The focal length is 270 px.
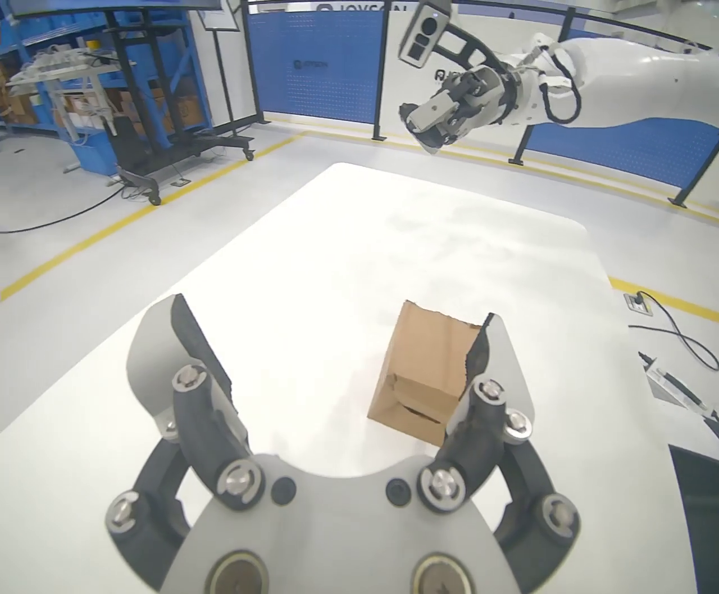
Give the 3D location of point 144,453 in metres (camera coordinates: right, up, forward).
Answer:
(-0.166, -0.125, 0.213)

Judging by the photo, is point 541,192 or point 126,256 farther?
point 541,192

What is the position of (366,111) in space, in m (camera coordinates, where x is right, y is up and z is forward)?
(0.244, 2.015, 2.785)

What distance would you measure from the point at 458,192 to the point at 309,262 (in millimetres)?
432

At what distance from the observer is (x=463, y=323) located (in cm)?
23.3

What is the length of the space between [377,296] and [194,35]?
3.353m

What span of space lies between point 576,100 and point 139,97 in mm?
2523

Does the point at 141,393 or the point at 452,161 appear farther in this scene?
the point at 452,161

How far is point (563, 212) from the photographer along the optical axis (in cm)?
186.0

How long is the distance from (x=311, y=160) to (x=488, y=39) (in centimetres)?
175.3

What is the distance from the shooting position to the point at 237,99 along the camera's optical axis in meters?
2.948

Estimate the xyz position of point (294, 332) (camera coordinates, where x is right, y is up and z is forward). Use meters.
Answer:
(-0.057, -0.035, 0.312)

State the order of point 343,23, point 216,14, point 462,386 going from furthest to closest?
1. point 343,23
2. point 216,14
3. point 462,386

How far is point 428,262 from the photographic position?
422mm

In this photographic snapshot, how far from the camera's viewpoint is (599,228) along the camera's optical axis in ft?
5.644

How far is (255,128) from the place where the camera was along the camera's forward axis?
10.340ft

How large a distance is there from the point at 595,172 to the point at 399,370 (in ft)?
11.249

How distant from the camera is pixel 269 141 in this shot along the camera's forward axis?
9.076 feet

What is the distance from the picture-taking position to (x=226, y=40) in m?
2.533

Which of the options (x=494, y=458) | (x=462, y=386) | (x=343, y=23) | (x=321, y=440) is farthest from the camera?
(x=343, y=23)

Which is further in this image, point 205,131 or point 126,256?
point 205,131

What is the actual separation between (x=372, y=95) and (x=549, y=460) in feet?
10.823

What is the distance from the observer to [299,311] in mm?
335
